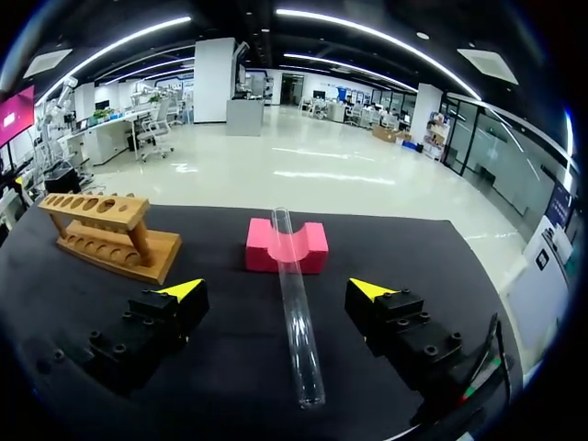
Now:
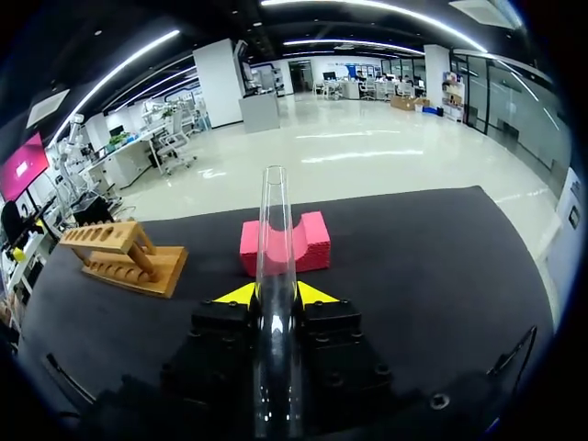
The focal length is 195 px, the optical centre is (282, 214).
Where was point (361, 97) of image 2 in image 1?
[345, 121]
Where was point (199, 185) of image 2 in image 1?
[172, 177]
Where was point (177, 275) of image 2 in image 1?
[170, 262]
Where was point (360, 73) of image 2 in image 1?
[349, 97]
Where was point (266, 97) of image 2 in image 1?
[254, 104]
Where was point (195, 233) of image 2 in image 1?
[188, 223]
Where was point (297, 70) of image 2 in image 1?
[288, 83]
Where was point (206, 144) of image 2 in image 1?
[185, 138]
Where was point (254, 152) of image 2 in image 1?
[230, 155]
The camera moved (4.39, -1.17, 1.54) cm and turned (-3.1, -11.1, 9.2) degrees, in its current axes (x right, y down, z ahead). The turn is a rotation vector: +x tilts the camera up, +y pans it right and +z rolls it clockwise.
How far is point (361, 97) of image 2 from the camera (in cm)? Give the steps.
Match in image 1: (345, 121)
Lens distortion: too large to triangulate
Estimated depth ≈ 511.1 cm
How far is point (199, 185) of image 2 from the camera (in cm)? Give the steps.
Match in image 1: (172, 177)
Lens distortion: too large to triangulate
Estimated depth ≈ 215.8 cm
